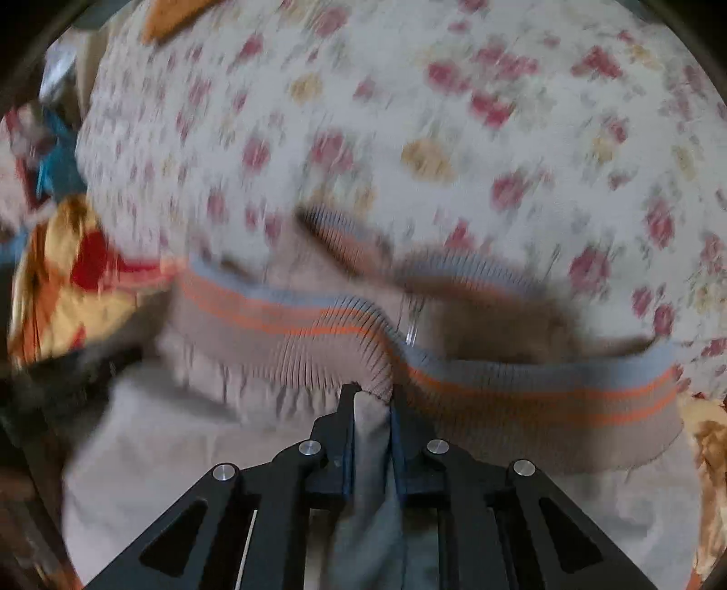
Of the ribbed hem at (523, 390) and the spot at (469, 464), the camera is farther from the ribbed hem at (523, 390).
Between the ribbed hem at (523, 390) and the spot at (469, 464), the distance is 58 mm.
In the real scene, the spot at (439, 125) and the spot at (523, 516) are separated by 169 mm, point to point.
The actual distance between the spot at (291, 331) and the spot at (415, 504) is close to 103 mm.
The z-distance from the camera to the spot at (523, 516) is 47 mm.
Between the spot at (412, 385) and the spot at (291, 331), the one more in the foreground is the spot at (412, 385).
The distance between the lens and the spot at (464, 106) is 112 mm.
